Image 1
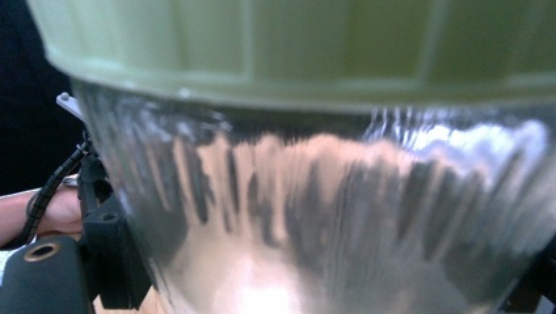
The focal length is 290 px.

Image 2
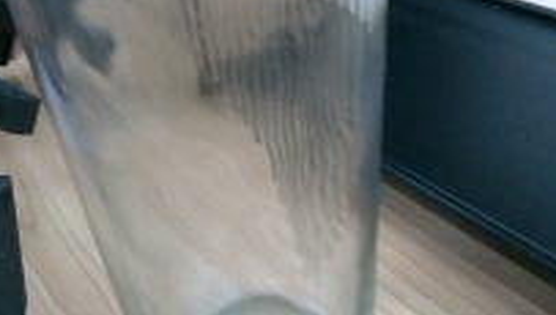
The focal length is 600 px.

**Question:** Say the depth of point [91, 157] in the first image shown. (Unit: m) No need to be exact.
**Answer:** Looks like 0.28m.

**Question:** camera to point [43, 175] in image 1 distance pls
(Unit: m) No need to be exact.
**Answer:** Maybe 1.05m.

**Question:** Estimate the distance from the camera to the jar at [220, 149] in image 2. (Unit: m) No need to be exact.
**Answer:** It's roughly 0.11m from the lens.

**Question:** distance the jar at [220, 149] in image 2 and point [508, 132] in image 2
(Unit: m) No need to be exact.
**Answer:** About 0.24m, straight-line.

